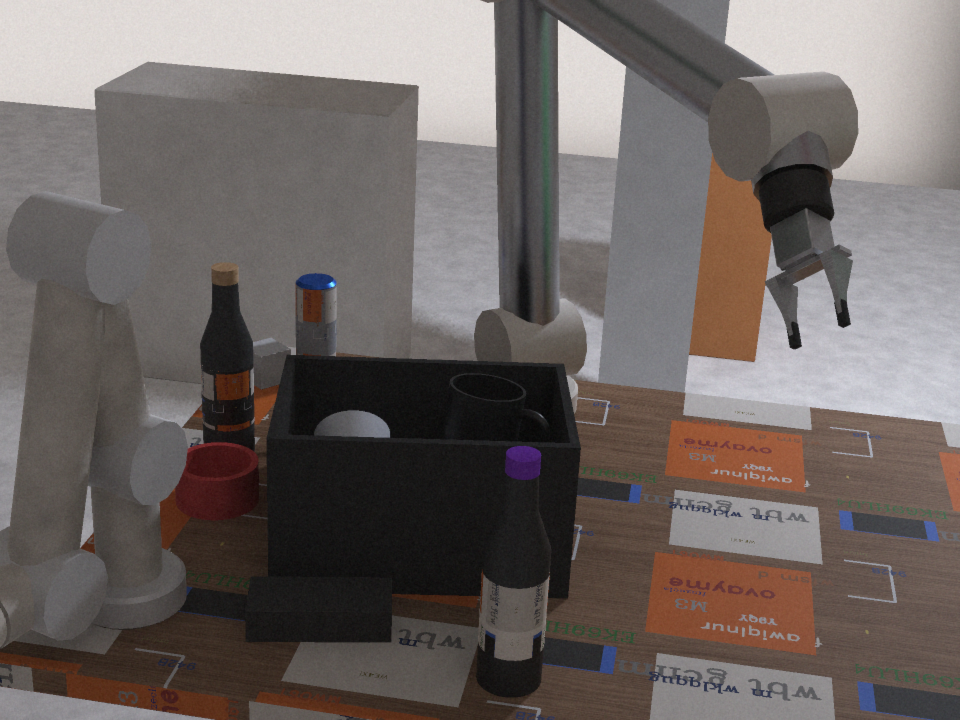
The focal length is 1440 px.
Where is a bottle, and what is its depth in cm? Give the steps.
Pixel: (514, 584)
Endpoints: (482, 569), (549, 574)
Size in the image = sqrt((549 - 482)^2 + (574 - 569)^2) = 67 px
Actual size ≈ 5.9 cm
Distance = focal length * actual size / size in the image = 1440 * 5.9 / 67 = 126.8 cm
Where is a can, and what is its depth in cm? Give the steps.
Pixel: (316, 315)
Endpoints: (296, 314), (336, 314)
Size in the image = 336 - 296 = 40 px
Actual size ≈ 5.2 cm
Distance = focal length * actual size / size in the image = 1440 * 5.2 / 40 = 187.2 cm
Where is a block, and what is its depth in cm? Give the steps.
Pixel: (268, 362)
Endpoints: (272, 338), (272, 385)
Size in the image = 385 - 338 = 47 px
Actual size ≈ 6.3 cm
Distance = focal length * actual size / size in the image = 1440 * 6.3 / 47 = 193.0 cm
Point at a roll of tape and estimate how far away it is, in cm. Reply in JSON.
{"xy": [222, 490], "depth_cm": 154.0}
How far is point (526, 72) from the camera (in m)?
1.684
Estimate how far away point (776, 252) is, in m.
1.360
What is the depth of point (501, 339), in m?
1.766
